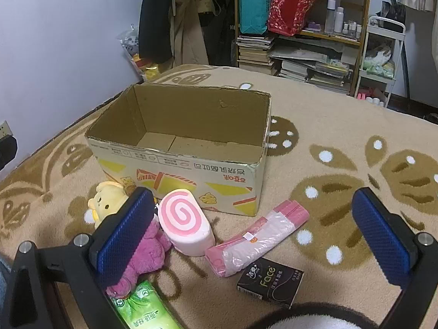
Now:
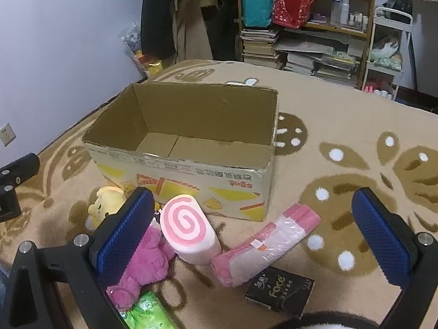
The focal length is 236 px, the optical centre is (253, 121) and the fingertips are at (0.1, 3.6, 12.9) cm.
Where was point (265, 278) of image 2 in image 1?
[257, 268]
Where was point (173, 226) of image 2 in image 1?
[170, 218]
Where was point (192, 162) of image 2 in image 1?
[190, 157]
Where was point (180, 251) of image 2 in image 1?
[176, 241]
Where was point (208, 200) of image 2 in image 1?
[204, 195]
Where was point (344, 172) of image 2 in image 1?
[333, 172]
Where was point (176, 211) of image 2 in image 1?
[173, 203]
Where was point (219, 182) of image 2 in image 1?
[214, 177]
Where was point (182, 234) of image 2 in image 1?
[178, 225]
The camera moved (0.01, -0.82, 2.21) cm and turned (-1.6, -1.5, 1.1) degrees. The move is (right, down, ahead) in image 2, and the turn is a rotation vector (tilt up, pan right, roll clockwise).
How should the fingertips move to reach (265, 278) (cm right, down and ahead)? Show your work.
Match in image 1: (257, 268)
Lens distortion: too large to triangulate
Estimated depth ≈ 21.5 cm
Right of the camera ≈ 1.3 cm
Down from the camera ≈ 17.1 cm
Offset = (right, down, depth) - fingertips = (1.3, 17.1, 21.5) - (0.1, 3.6, 12.9) = (1.2, 13.5, 8.6) cm
Between the fingers? no
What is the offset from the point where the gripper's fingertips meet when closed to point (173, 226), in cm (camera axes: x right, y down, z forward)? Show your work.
Match in image 1: (170, 218)
Lens distortion: too large to triangulate
Estimated depth ≈ 23.1 cm
Right of the camera ≈ -8.9 cm
Down from the camera ≈ 11.7 cm
Offset = (right, down, depth) - fingertips = (-8.9, 11.7, 23.1) - (0.1, 3.6, 12.9) = (-9.0, 8.1, 10.2) cm
Between the fingers? no
